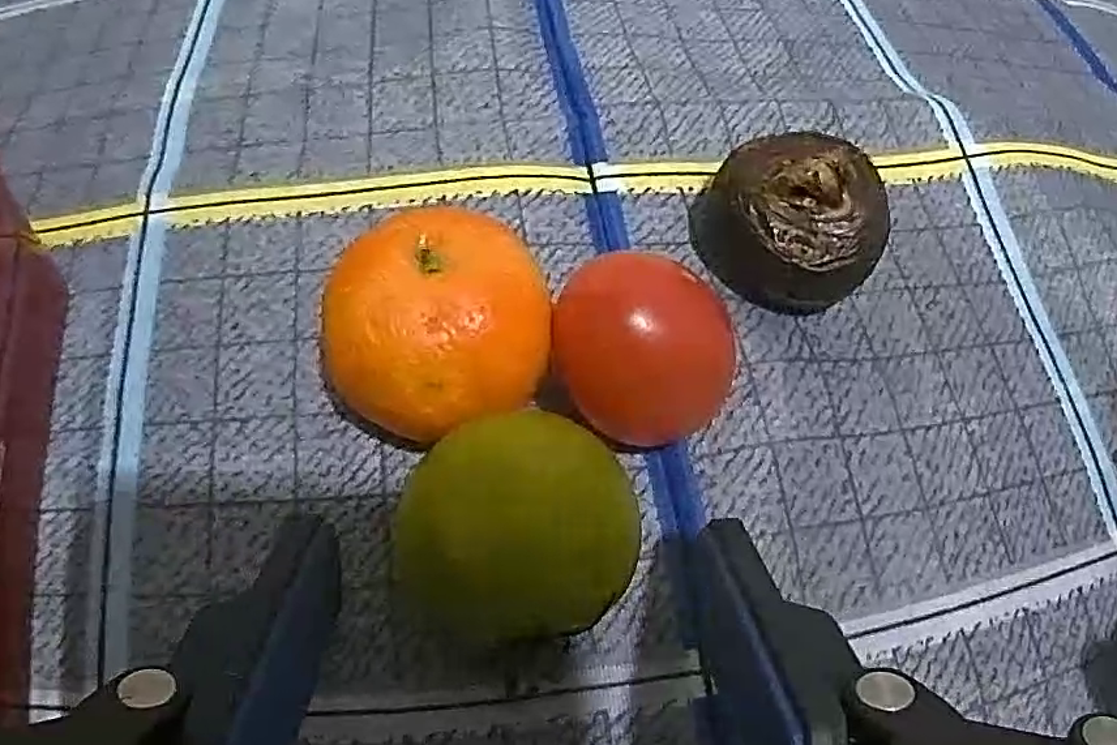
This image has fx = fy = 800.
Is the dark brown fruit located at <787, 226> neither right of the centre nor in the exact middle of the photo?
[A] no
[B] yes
A
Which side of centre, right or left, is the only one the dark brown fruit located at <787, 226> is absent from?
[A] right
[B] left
B
